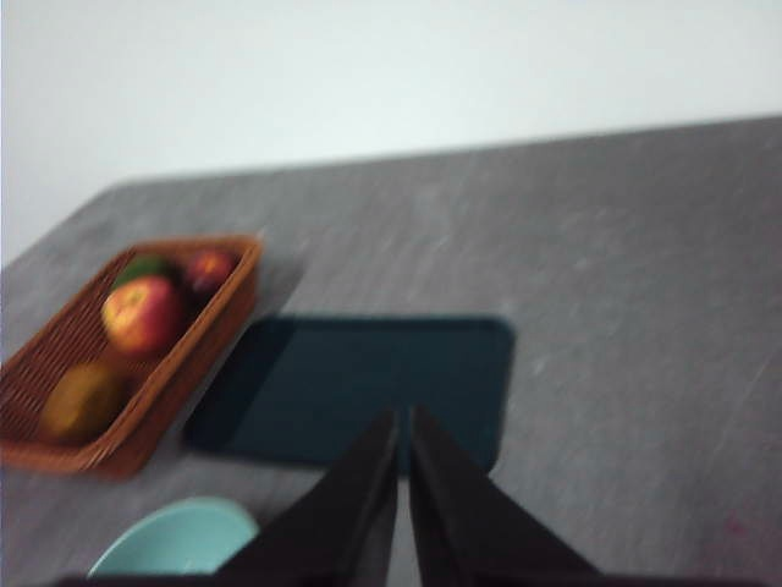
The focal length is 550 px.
- Is the golden fruit leftwards compared to the claw?
A. No
B. Yes
- B.
- Along the tool's pointing axis, how far past the tip is the golden fruit?
A. 17.7 cm
B. 29.7 cm
- B.
